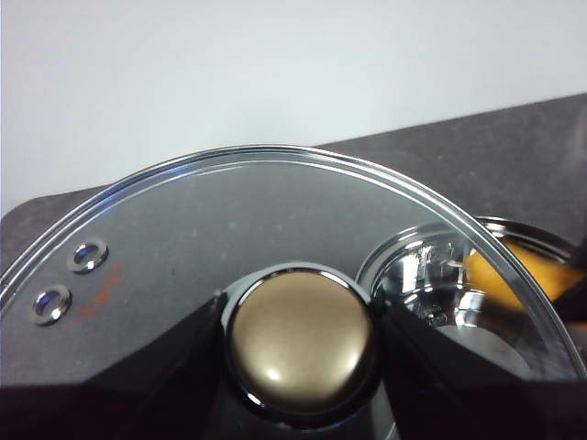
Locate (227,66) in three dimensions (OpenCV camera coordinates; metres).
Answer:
(-0.131, -0.275, 0.745)

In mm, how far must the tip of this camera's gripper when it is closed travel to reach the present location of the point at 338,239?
65

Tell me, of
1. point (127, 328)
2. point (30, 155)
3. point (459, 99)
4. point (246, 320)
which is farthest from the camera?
point (459, 99)

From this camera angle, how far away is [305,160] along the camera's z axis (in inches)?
8.50

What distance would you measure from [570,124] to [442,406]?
0.935 m

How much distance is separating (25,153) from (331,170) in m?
0.780

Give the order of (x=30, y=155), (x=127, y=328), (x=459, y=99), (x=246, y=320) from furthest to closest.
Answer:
(x=459, y=99) → (x=30, y=155) → (x=127, y=328) → (x=246, y=320)

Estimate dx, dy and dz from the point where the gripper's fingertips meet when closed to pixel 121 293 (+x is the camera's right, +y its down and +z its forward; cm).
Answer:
(-7.4, 0.3, 4.0)

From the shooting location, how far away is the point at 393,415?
0.108 meters

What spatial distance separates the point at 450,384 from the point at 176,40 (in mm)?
749

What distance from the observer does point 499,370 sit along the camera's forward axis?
8.2 cm

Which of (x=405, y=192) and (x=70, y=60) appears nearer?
(x=405, y=192)

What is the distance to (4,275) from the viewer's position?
0.577ft

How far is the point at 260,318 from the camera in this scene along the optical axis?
4.23 inches

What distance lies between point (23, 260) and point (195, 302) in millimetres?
76

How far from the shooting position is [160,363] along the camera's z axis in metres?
0.087

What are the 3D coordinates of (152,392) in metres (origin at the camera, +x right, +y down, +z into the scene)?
(-0.027, 0.032, 0.077)

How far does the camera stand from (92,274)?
178 mm

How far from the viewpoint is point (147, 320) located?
0.545 ft

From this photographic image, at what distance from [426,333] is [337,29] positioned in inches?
29.07

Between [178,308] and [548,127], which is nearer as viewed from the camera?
[178,308]

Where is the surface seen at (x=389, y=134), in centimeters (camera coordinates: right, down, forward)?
(18.9, -18.4, 88.5)

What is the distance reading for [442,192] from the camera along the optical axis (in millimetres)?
707

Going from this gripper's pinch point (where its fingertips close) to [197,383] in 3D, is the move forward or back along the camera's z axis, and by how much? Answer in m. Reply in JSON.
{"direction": "back", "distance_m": 0.035}

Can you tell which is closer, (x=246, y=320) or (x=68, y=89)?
(x=246, y=320)

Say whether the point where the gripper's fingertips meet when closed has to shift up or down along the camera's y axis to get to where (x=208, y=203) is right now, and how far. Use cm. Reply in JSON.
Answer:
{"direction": "up", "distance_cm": 3.5}

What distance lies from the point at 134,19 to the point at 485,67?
25.95 inches
